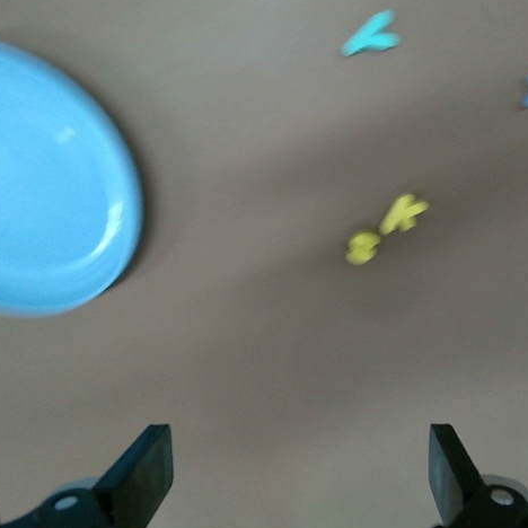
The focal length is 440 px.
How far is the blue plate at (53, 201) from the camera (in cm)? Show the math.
Real size ≈ 18.8 cm
Edges: (53, 68), (53, 313)
Apparent size = 313 - 68 = 245 px
Depth = focal length × real size / apparent size = 440 × 18.8 / 245 = 33.8 cm
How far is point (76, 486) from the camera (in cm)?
45.7
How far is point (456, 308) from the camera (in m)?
0.39
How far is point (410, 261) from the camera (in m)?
0.37
